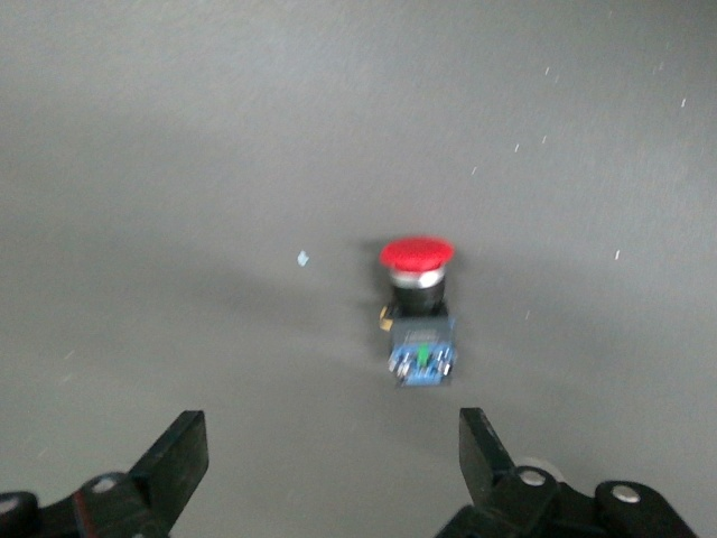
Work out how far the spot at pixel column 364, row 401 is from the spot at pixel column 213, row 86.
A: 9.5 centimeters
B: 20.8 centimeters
B: 20.8 centimeters
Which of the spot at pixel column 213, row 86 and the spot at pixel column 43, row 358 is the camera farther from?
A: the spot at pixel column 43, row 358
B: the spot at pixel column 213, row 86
A: the spot at pixel column 43, row 358
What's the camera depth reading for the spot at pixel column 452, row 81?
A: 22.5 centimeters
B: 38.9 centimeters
A: 22.5 centimeters
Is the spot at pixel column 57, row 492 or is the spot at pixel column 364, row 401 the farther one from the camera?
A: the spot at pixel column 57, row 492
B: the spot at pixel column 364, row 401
A: the spot at pixel column 57, row 492
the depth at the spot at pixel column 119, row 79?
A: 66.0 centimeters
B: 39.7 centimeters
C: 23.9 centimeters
C: 23.9 centimeters
